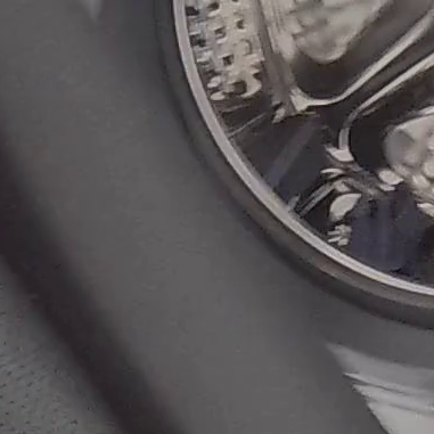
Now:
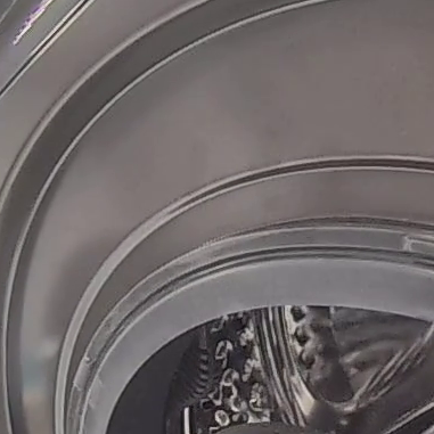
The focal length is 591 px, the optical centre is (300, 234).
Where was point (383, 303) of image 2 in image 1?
out of view
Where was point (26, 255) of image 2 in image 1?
out of view
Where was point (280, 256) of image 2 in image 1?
out of view
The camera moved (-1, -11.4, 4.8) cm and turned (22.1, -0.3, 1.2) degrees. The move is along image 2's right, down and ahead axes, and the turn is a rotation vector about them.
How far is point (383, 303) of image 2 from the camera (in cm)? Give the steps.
In image 1: out of view, so can't triangulate
Estimated depth ~ 15.2 cm
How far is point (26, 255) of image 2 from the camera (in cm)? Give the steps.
In image 1: out of view, so can't triangulate
Estimated depth ~ 24.1 cm
